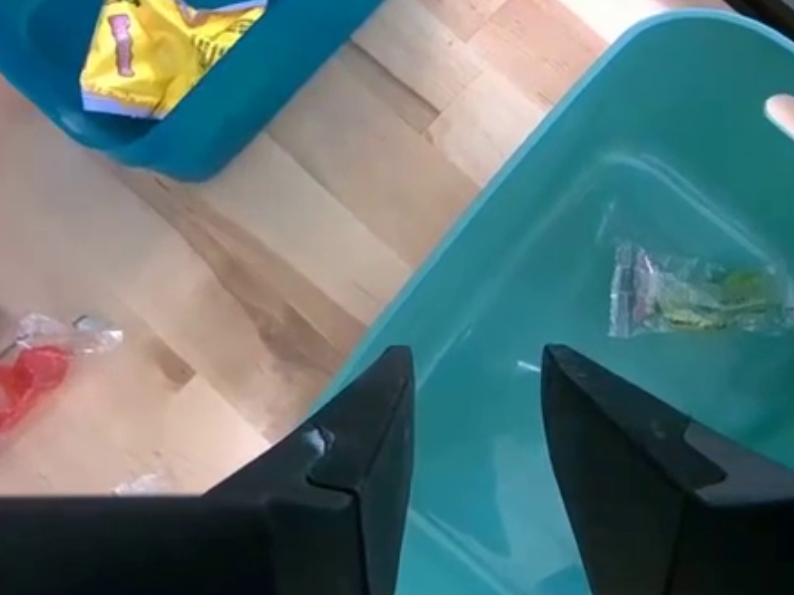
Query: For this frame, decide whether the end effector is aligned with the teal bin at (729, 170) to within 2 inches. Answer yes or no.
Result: no
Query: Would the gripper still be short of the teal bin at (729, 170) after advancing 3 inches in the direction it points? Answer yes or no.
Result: yes
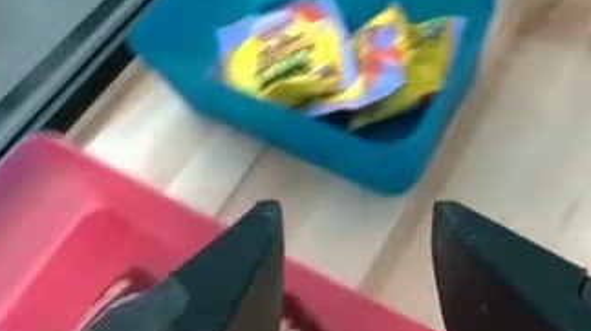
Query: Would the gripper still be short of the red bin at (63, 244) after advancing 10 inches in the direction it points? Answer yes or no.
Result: no
